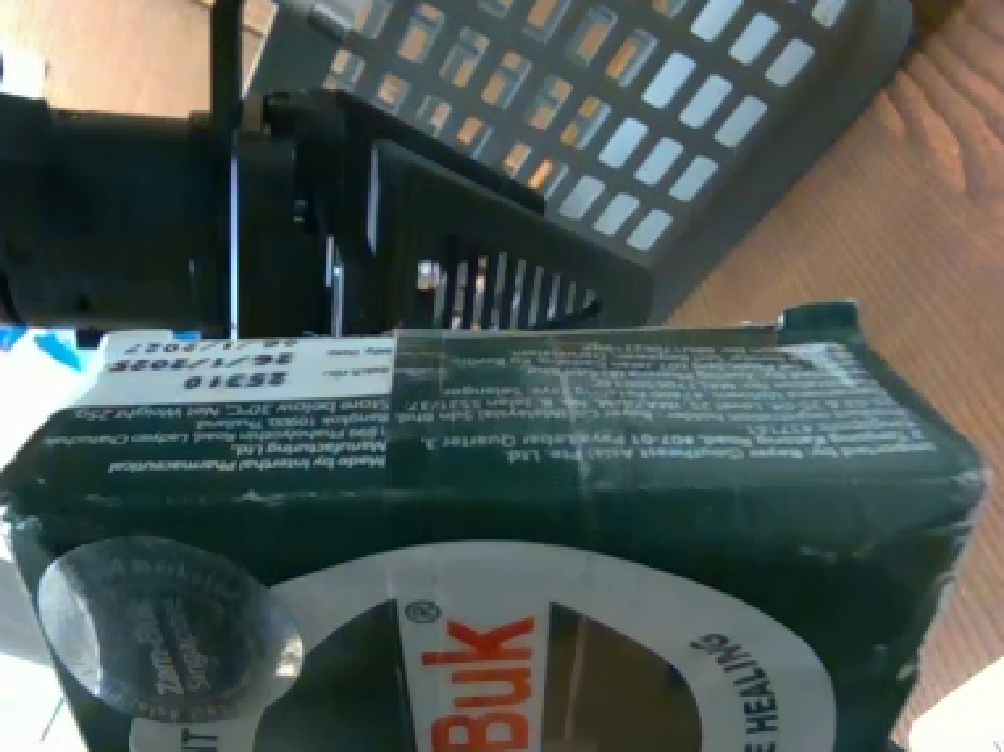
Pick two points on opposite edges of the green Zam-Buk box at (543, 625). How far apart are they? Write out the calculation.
Real size ≈ 6.5 cm
Edge pixels: (52, 646), (936, 609)
Size in pixels = √((936 − 52)² + (646 − 609)²) = 885 px
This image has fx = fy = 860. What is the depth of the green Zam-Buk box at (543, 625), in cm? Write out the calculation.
Distance from the camera = focal length × real size / size in pixels = 860 × 6.5 / 885 = 6.3 cm
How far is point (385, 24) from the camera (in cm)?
37.4
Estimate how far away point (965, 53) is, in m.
0.367
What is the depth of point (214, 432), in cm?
6.5
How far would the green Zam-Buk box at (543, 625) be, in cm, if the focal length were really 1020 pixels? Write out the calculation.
Distance from the camera = focal length × real size / size in pixels = 1020 × 6.5 / 885 = 7.5 cm
